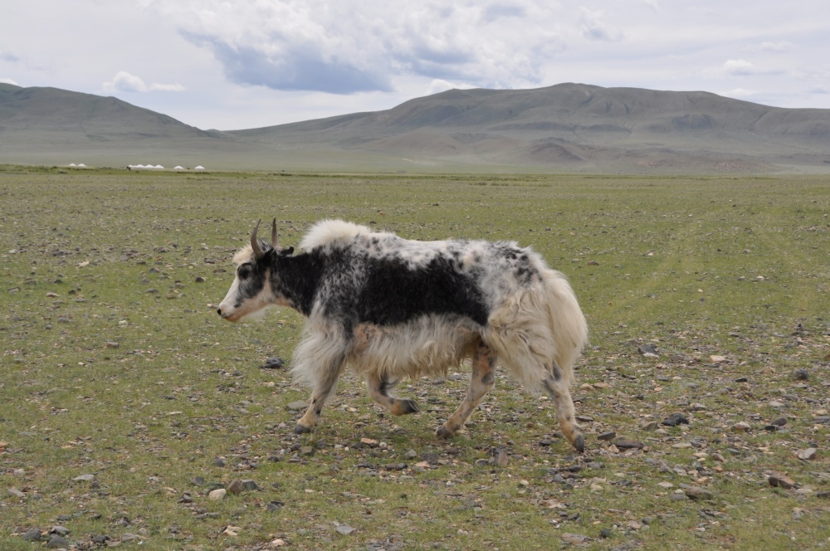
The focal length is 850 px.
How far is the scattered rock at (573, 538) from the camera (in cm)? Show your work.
Endpoints: (561, 535), (589, 539)
Physical size ~ 18.3 cm
Size in the image = sqrt((589 - 561)**2 + (539 - 535)**2) = 28 px
Distance = focal length * physical size / size in the image = 850 * 18.3 / 28 = 555.5 cm
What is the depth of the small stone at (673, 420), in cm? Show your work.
Endpoints: (661, 422), (686, 418)
Physical size ~ 24.3 cm
Size in the image = sqrt((686 - 661)**2 + (422 - 418)**2) = 25 px
Distance = focal length * physical size / size in the image = 850 * 24.3 / 25 = 826.2 cm
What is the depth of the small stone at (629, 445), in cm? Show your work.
Endpoints: (614, 444), (643, 445)
Physical size ~ 25.3 cm
Size in the image = sqrt((643 - 614)**2 + (445 - 444)**2) = 29 px
Distance = focal length * physical size / size in the image = 850 * 25.3 / 29 = 741.6 cm
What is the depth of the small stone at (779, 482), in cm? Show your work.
Endpoints: (767, 479), (795, 484)
Physical size ~ 20.9 cm
Size in the image = sqrt((795 - 767)**2 + (484 - 479)**2) = 28 px
Distance = focal length * physical size / size in the image = 850 * 20.9 / 28 = 634.5 cm
